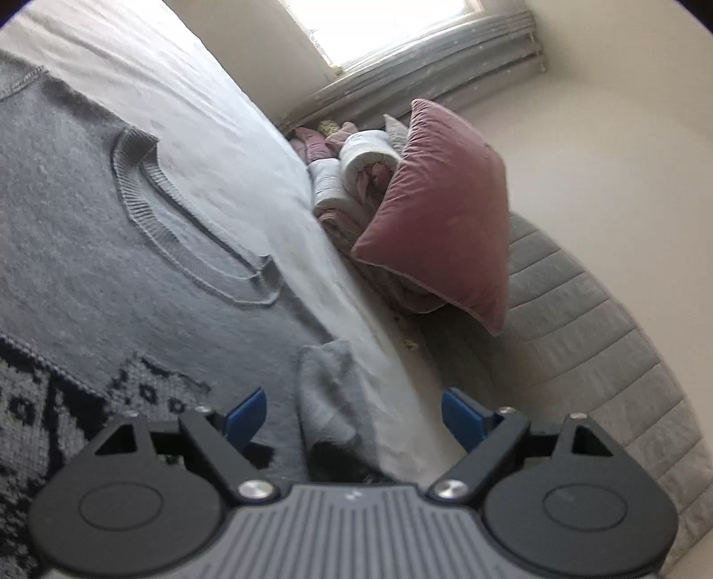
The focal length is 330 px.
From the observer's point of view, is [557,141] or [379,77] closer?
[557,141]

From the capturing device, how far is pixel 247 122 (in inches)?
26.53

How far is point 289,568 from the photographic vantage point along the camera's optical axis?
3.9 centimetres

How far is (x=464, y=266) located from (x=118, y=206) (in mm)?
656

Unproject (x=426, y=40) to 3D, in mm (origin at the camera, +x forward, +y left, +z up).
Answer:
(1581, -475, 1768)

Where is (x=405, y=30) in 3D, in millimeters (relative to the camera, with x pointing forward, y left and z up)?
(1722, -372, 2035)

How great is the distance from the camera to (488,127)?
1764 mm

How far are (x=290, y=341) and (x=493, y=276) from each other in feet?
1.921

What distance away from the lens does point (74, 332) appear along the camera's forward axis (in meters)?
0.092

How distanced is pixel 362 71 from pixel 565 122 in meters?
1.290

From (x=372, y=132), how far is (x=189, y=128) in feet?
2.980

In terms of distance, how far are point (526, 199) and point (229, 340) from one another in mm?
1492

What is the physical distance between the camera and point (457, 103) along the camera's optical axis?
1983 mm

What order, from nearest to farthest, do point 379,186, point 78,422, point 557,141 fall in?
point 78,422
point 379,186
point 557,141

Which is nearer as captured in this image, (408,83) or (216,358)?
(216,358)

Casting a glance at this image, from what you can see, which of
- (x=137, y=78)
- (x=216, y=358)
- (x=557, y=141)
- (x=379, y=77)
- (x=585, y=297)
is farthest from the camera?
(x=379, y=77)

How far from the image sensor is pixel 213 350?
0.570ft

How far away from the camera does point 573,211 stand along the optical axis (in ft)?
3.700

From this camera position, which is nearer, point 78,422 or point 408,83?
point 78,422

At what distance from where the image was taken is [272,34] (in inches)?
57.94

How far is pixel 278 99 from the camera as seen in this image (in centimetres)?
175.7

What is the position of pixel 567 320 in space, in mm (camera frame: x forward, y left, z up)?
(848, -643, -26)

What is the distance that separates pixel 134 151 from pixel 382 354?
446mm
